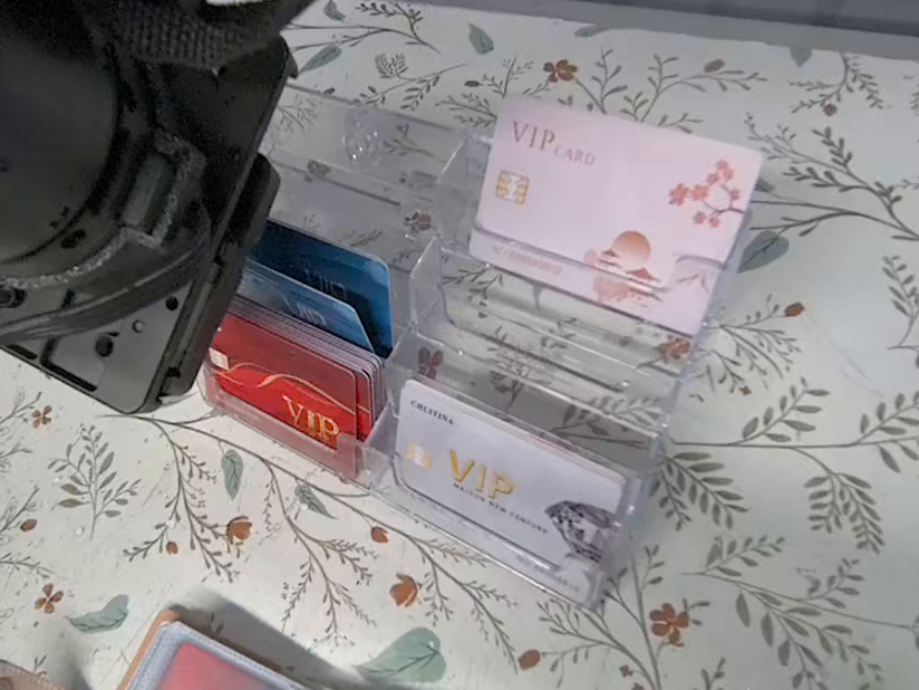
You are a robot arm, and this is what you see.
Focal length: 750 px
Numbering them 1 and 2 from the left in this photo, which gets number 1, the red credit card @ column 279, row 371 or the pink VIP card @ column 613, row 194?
The red credit card.
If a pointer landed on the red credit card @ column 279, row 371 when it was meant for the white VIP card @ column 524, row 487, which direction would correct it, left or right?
Right.
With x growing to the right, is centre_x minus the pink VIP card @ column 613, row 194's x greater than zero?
No.
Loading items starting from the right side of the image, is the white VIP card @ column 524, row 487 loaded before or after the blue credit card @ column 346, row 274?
Before.
